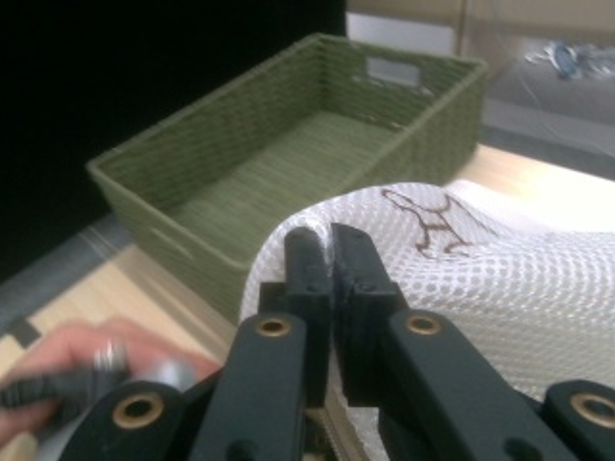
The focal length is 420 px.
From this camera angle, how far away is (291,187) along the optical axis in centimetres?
53.8

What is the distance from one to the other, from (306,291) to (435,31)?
196.0 cm

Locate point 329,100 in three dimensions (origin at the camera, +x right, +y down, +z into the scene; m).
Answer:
(0.034, -0.204, 0.658)

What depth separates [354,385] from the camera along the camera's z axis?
0.080m

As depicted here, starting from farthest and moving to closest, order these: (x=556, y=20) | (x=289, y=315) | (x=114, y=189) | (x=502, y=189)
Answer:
1. (x=556, y=20)
2. (x=502, y=189)
3. (x=114, y=189)
4. (x=289, y=315)

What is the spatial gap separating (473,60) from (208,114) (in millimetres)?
318

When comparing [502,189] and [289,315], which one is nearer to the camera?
[289,315]

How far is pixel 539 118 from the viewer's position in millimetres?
1776

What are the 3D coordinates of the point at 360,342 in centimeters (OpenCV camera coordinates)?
(1.0, 2.1, 7.9)

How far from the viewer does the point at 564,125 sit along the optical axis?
5.622ft

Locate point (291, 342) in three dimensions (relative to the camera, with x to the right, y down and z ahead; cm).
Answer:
(-0.3, 1.8, 6.7)

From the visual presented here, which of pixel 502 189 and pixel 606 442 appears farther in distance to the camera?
pixel 502 189

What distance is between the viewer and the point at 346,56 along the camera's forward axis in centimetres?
60.7

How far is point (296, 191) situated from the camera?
531mm

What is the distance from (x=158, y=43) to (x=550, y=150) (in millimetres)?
1438

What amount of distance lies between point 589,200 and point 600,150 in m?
1.382

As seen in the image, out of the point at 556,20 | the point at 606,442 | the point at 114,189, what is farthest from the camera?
the point at 556,20

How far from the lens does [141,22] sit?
0.898m

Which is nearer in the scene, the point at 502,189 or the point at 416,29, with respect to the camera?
the point at 502,189

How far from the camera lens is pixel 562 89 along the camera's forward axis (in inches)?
74.76

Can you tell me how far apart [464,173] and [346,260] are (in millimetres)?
475

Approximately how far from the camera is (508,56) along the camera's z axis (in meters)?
1.934

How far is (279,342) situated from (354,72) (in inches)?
23.61
